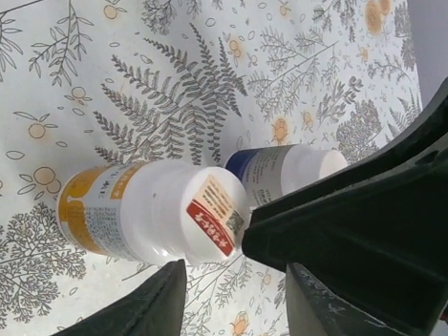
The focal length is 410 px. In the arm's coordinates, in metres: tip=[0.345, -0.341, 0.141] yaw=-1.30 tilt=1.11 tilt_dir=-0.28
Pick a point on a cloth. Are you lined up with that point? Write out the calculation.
Cloth: at (9, 85)
Going straight down, the gripper lands at: (126, 257)
Offset right in the image ≈ -0.036 m
Offset up in the image ≈ 0.087 m
Image right, in the arm's axes = (cos(yaw), sin(yaw)) = (cos(-1.30), sin(-1.30)) = (0.267, -0.964)
Image up, in the arm's axes = (-sin(yaw), cos(yaw)) = (0.964, 0.267)
Move = offset right × image right + offset up × image up = -0.036 × (0.267, -0.964) + 0.087 × (0.964, 0.267) = (0.074, 0.058) m
Target = tip + move = (0.345, -0.341) + (0.074, 0.058) = (0.419, -0.283) m
Distance to move = √(0.074² + 0.058²) = 0.094 m
Lined up (within 0.02 m)? 0.094 ≥ 0.02, so no
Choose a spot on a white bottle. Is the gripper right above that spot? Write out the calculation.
White bottle: at (158, 212)
Going straight down, the gripper lands at: (126, 257)
Offset right in the image ≈ -0.011 m, after correcting for the viewing angle (in raw pixels, the point is right of the landing spot)
Offset up in the image ≈ 0.021 m
Image right, in the arm's axes = (cos(yaw), sin(yaw)) = (cos(-1.30), sin(-1.30)) = (0.267, -0.964)
Image up, in the arm's axes = (-sin(yaw), cos(yaw)) = (0.964, 0.267)
Move = offset right × image right + offset up × image up = -0.011 × (0.267, -0.964) + 0.021 × (0.964, 0.267) = (0.017, 0.016) m
Target = tip + move = (0.345, -0.341) + (0.017, 0.016) = (0.362, -0.325) m
Distance to move = √(0.017² + 0.016²) = 0.023 m
Lined up (within 0.02 m)? 0.023 ≥ 0.02, so no
